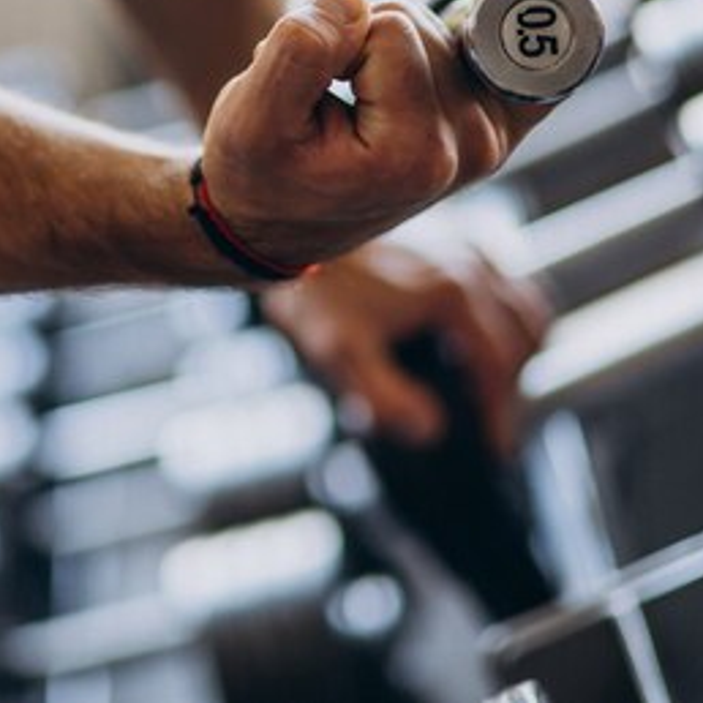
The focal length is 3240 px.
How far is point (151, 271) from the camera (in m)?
1.273
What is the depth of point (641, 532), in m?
1.731
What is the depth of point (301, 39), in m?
1.166
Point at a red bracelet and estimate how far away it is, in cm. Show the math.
Position in the image: (232, 238)
Edge pixels: (192, 164), (279, 279)
Size in pixels = √((279 - 192)² + (279 - 164)²) = 144 px
Actual size ≈ 5.5 cm
Distance = focal length · actual size / size in pixels = 3240 · 5.5 / 144 = 123.8 cm
